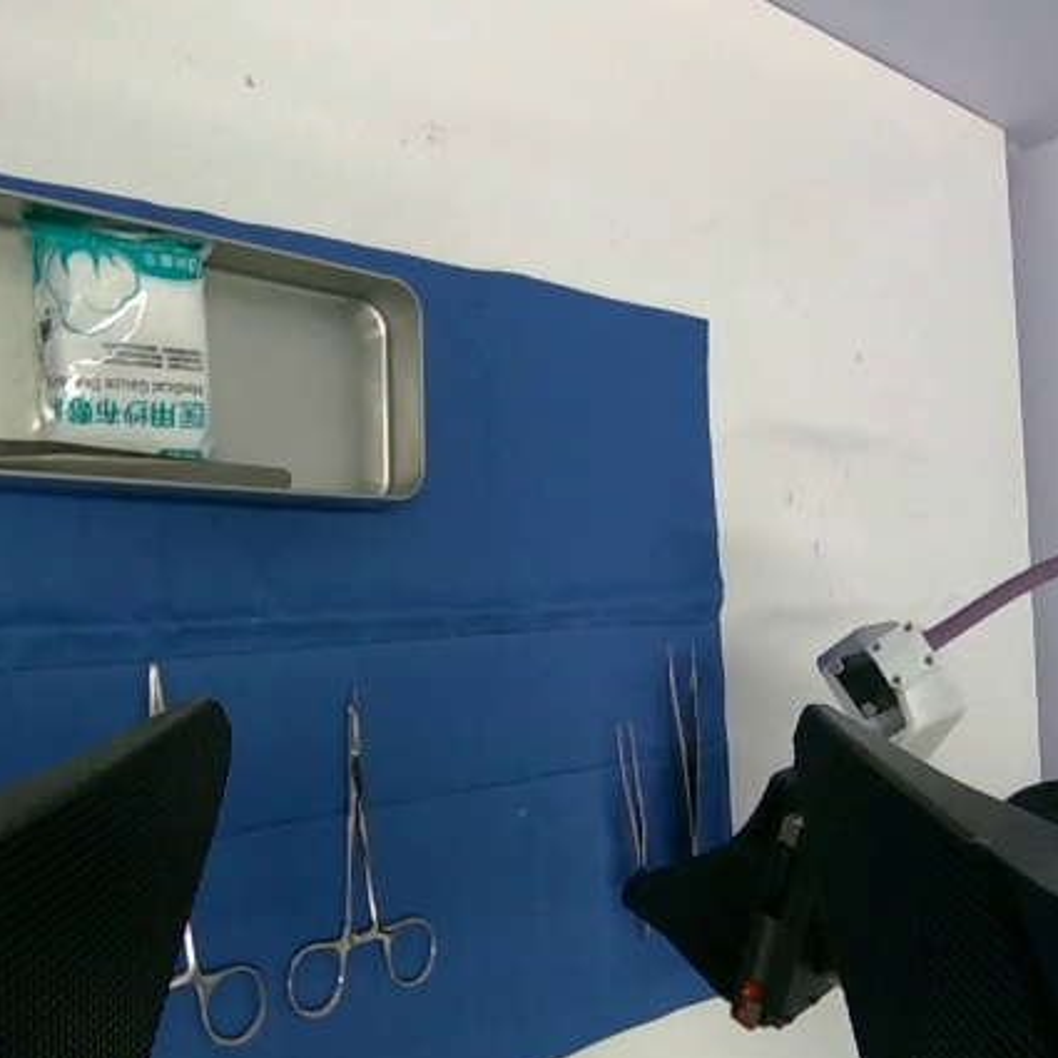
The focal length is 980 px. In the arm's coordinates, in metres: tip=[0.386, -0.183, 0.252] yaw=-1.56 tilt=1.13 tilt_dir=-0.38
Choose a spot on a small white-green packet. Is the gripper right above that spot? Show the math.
Small white-green packet: at (120, 302)
Where the gripper would land: (99, 708)
Gap right in the picture ~ -0.011 m, after correcting for the viewing angle (in raw pixels, the point is right of the landing spot)
Gap up in the picture ~ 0.132 m
Picture right, in the arm's axes = (cos(yaw), sin(yaw)) = (cos(-1.56), sin(-1.56)) = (0.011, -1.000)
Picture up, in the arm's axes = (-sin(yaw), cos(yaw)) = (1.000, 0.011)
Move = gap right * picture right + gap up * picture up = -0.011 * (0.011, -1.000) + 0.132 * (1.000, 0.011) = (0.132, 0.012) m
Target = tip + move = (0.386, -0.183) + (0.132, 0.012) = (0.518, -0.171) m
Distance to move = sqrt(0.132**2 + 0.012**2) = 0.133 m
Lined up (within 0.02 m)? 0.133 >= 0.02, so no
